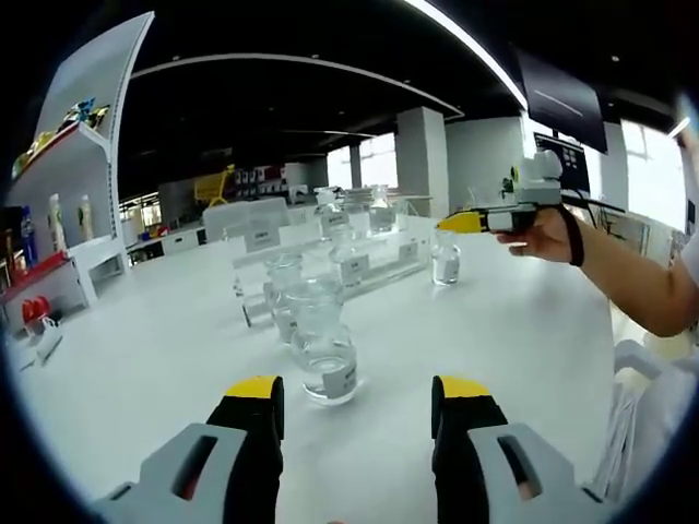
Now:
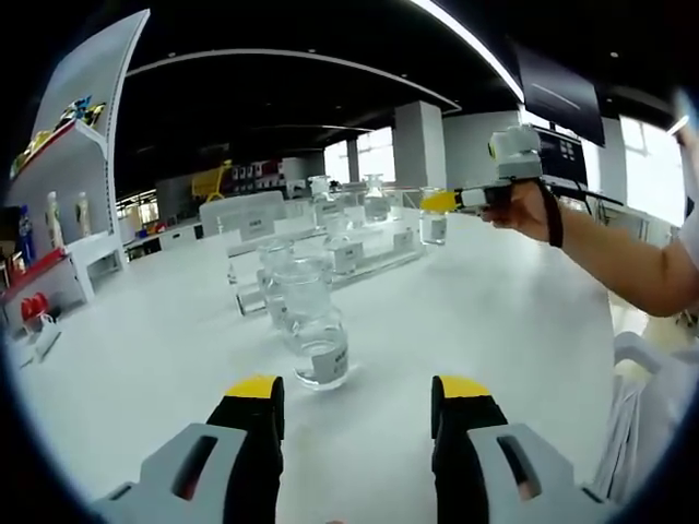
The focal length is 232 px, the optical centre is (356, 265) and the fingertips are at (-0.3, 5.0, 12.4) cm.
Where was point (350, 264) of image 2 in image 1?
[356, 276]
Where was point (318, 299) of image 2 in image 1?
[328, 319]
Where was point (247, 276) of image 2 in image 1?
[252, 287]
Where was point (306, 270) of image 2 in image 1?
[317, 291]
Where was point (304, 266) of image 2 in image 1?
[315, 287]
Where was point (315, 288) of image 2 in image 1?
[326, 310]
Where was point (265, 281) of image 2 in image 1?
[273, 295]
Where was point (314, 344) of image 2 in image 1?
[323, 360]
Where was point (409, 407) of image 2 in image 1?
[414, 419]
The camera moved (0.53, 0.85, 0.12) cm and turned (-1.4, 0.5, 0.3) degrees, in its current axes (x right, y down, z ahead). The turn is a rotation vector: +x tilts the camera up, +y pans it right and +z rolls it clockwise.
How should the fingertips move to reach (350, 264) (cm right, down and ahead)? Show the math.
Same point in image 1: (356, 276)
Lens distortion: small
Without the rotation = (356, 276) rotated by (1.4, -0.5, -0.3) degrees = (354, 270)
Parallax in y = 270 - 264 = 6 px, too small to triangulate
Estimated depth: about 33.6 cm
Right of the camera = (x - centre x) * depth / focal length = (350 - 356) * 33.6 / 232 = -0.9 cm
Down from the camera = (y - centre y) * depth / focal length = (264 - 265) * 33.6 / 232 = -0.1 cm
From the fingertips = (right, down, depth) - fingertips = (-0.9, -0.1, 33.6) - (-0.3, 5.0, 12.4) = (-0.6, -5.1, 21.2) cm
Is that point where the fingertips would close? no
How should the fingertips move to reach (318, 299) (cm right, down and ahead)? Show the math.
Same point in image 1: (328, 319)
Lens distortion: too large to triangulate
Estimated depth: about 13.5 cm
Right of the camera = (x - centre x) * depth / focal length = (318 - 356) * 13.5 / 232 = -2.2 cm
Down from the camera = (y - centre y) * depth / focal length = (299 - 265) * 13.5 / 232 = 2.0 cm
From the fingertips = (right, down, depth) - fingertips = (-2.2, 2.0, 13.5) - (-0.3, 5.0, 12.4) = (-1.9, -3.0, 1.1) cm
Is that point where the fingertips would close? no
